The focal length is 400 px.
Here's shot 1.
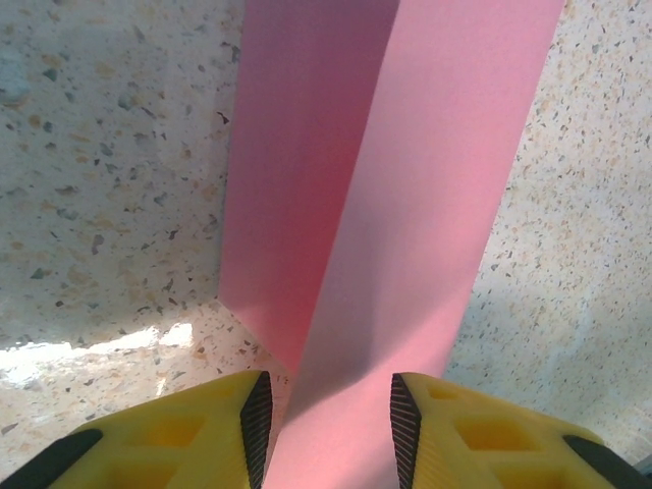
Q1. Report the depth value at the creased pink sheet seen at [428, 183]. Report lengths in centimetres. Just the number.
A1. 9.8

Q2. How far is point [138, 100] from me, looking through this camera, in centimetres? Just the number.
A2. 8.8

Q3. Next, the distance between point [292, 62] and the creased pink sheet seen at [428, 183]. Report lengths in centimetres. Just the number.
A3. 4.2

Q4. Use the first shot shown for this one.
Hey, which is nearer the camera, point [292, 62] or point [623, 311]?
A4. point [292, 62]

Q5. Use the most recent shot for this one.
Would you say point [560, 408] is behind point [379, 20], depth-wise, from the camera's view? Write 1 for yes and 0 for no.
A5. 1

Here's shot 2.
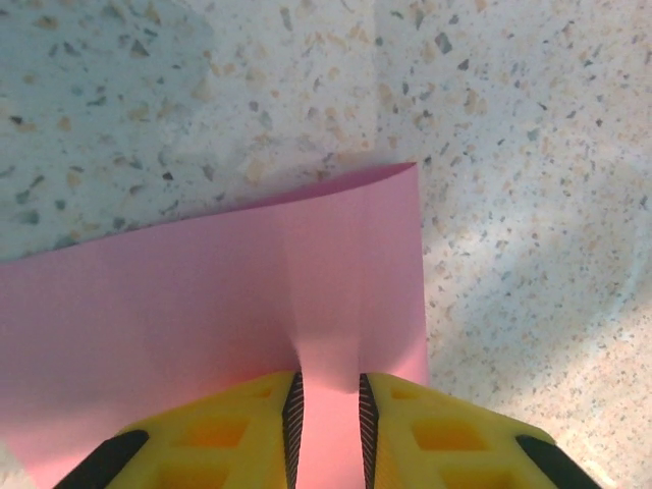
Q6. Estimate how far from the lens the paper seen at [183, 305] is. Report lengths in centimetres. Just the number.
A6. 8.0

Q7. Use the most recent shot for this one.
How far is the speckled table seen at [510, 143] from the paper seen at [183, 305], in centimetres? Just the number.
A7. 9.0

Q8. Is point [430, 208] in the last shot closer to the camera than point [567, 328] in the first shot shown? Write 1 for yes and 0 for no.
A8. 1

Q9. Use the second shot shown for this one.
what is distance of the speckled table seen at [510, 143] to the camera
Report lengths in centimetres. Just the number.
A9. 10.4

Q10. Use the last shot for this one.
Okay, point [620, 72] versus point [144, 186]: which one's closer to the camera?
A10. point [144, 186]

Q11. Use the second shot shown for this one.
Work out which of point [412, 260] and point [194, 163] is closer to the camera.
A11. point [194, 163]

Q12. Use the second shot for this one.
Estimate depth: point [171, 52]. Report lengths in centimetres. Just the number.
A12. 6.3

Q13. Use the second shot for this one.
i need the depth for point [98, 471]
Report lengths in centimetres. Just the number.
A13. 5.3

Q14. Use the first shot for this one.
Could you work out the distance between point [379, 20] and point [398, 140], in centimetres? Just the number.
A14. 2.3

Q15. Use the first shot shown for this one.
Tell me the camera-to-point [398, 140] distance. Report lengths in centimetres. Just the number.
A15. 8.5

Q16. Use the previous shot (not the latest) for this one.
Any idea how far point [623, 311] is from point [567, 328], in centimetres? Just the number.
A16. 6.0

